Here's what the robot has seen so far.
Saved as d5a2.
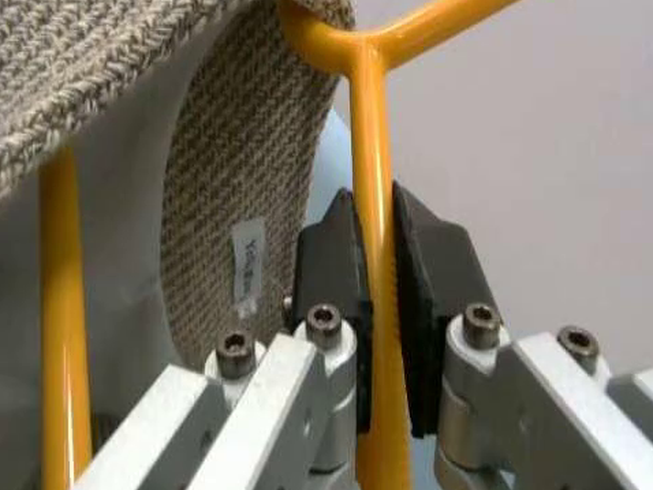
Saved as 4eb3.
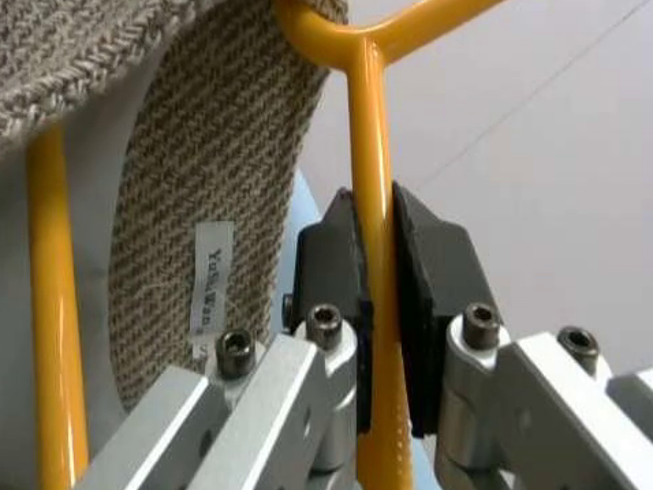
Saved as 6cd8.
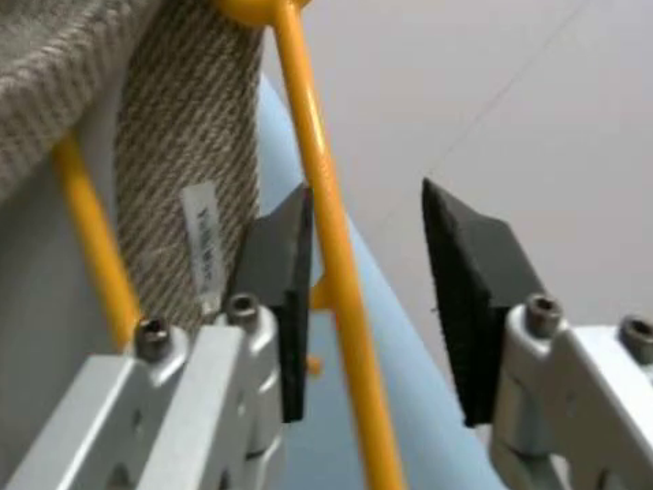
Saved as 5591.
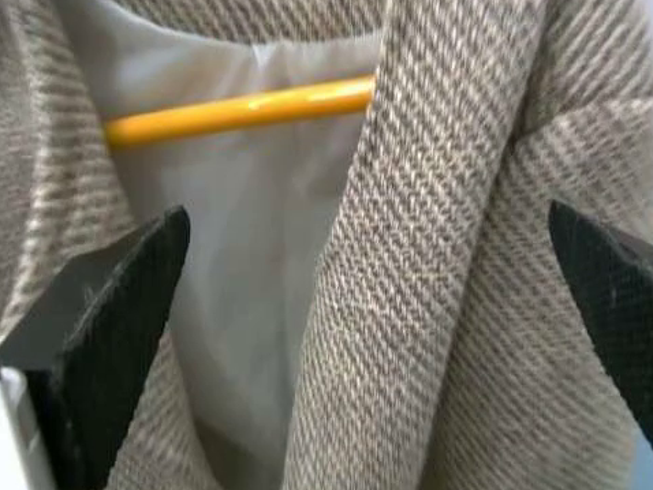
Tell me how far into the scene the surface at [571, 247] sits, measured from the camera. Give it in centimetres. 10.9 cm
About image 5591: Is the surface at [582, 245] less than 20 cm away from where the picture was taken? Yep
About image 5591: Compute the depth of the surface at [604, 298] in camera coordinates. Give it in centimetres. 9.7 cm
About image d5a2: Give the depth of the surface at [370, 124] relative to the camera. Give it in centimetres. 12.7 cm
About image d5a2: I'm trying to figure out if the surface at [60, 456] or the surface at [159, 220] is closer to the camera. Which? The surface at [60, 456]
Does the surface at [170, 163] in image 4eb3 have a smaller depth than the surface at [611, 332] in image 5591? Nope
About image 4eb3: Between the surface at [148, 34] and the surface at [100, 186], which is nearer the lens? The surface at [148, 34]
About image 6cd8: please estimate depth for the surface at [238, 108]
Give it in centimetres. 15.4 cm
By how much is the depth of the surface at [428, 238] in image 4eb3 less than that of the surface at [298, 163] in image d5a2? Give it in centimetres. 5.5 cm
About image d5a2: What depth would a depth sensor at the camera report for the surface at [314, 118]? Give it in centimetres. 15.8 cm
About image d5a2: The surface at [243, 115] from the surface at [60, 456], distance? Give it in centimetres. 9.0 cm
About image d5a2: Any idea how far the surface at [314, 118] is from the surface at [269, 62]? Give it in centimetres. 2.2 cm
